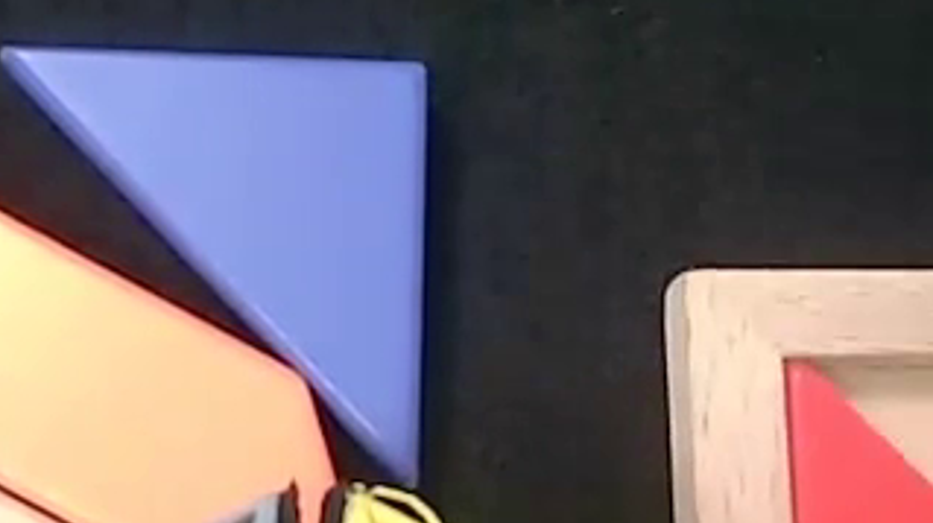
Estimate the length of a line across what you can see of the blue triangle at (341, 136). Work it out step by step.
Physical size ≈ 3.3 cm
Edge pixels: (203, 269), (417, 65)
Size in pixels = √((417 − 203)² + (269 − 65)²) = 296 px
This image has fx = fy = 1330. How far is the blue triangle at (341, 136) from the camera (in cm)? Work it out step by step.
Distance = focal length × physical size / size in pixels = 1330 × 3.3 / 296 = 14.8 cm
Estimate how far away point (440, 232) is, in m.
0.154
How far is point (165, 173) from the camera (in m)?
0.145
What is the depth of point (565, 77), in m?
0.158
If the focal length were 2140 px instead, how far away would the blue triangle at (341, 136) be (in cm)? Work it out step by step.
Distance = focal length × physical size / size in pixels = 2140 × 3.3 / 296 = 23.9 cm
